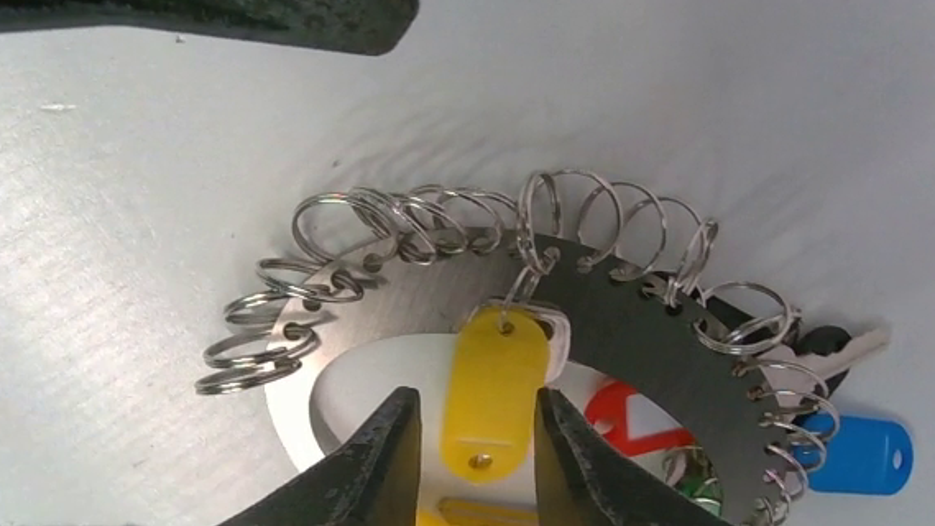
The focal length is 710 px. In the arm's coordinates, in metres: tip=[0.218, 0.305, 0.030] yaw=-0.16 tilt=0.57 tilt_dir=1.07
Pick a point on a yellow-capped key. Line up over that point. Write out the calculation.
Yellow-capped key: pixel (492, 385)
Going straight down, the gripper lands at: (462, 372)
Offset right in the picture ≈ 0.007 m
Offset up in the picture ≈ -0.004 m
Picture right, in the arm's axes = (cos(yaw), sin(yaw)) = (cos(-0.16), sin(-0.16)) = (0.987, -0.159)
Picture up, in the arm's axes = (-sin(yaw), cos(yaw)) = (0.159, 0.987)
Move = offset right · picture right + offset up · picture up = 0.007 · (0.987, -0.159) + (-0.004) · (0.159, 0.987) = (0.006, -0.005) m
Target = tip + move = (0.218, 0.305) + (0.006, -0.005) = (0.224, 0.300) m
Length of the move = √(0.006² + (-0.005)²) = 0.008 m
Lined up before moving (within 0.02 m)? 0.008 < 0.02, so yes
